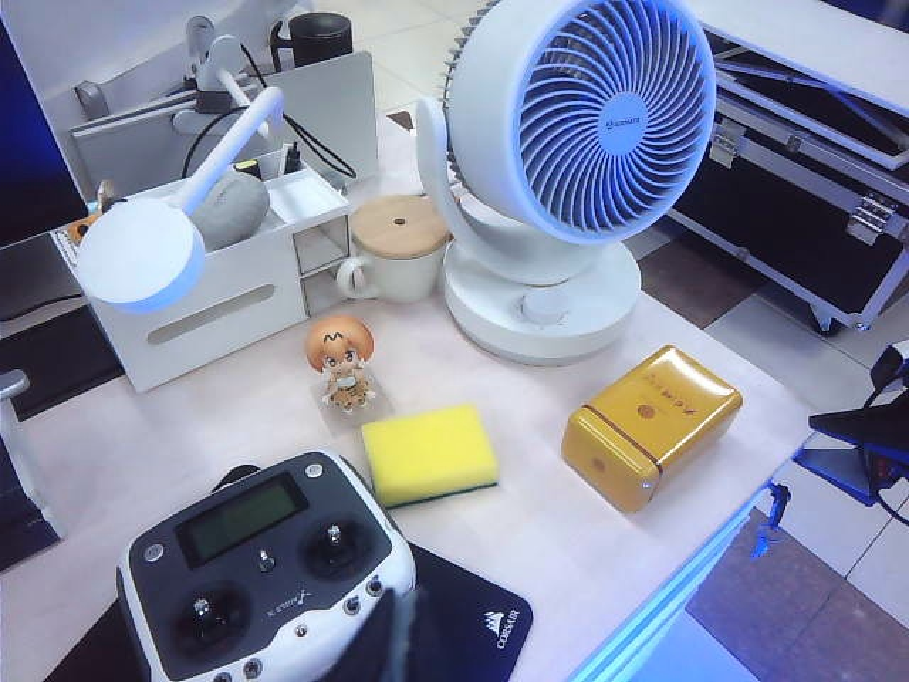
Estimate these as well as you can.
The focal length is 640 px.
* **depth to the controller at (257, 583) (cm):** 42.1
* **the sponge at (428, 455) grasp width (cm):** 9.8
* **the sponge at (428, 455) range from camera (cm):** 52.8
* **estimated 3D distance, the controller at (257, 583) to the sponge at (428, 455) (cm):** 16.2
